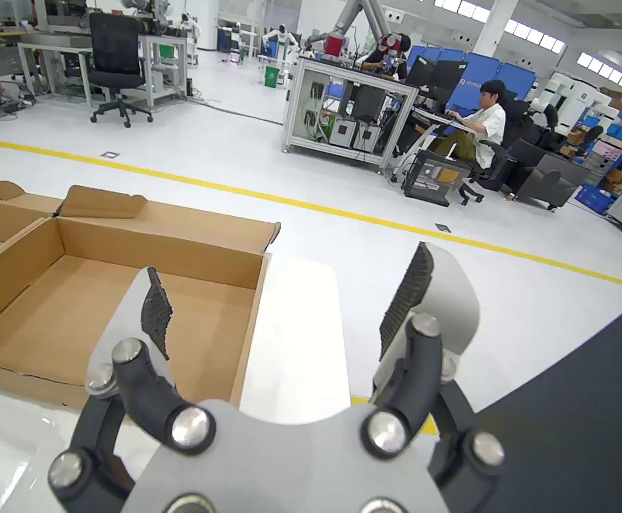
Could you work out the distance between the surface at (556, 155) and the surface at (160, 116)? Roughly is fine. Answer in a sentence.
distance from the surface at (556, 155) to the surface at (160, 116) is roughly 5.1 meters
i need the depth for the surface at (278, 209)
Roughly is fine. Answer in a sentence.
Relative to the camera, the surface at (278, 209) sits at a depth of 2.0 meters.
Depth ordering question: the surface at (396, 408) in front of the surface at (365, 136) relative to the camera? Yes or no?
yes
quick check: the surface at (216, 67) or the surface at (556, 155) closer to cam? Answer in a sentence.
Of the surface at (556, 155) and the surface at (216, 67), the one nearer the lens is the surface at (556, 155).
